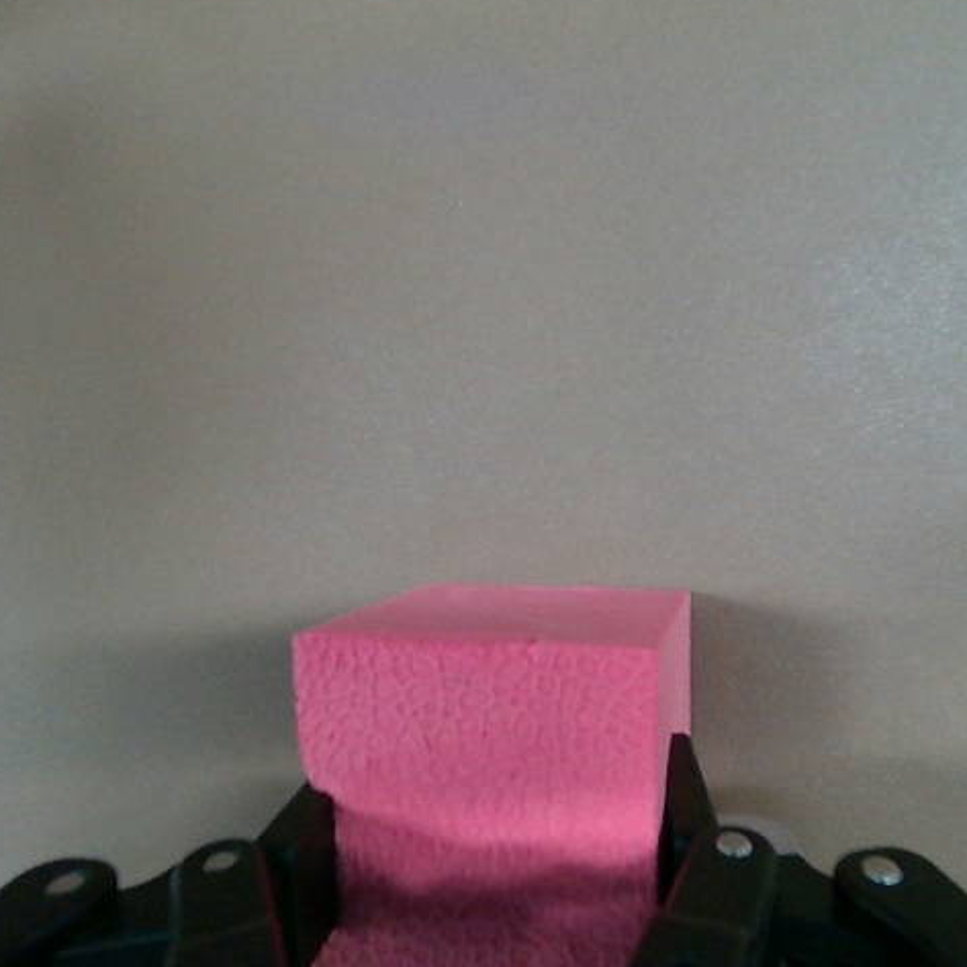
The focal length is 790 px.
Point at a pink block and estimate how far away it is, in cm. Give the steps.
Position in the image: (485, 726)
Endpoints: (307, 775), (663, 775)
Size in the image = 663 − 307 = 356 px
Real size ≈ 5.5 cm
Depth = focal length × real size ÷ size in the image = 790 × 5.5 ÷ 356 = 12.2 cm
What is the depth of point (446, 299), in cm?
18.5
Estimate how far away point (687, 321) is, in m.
0.172
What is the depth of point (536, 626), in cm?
12.9
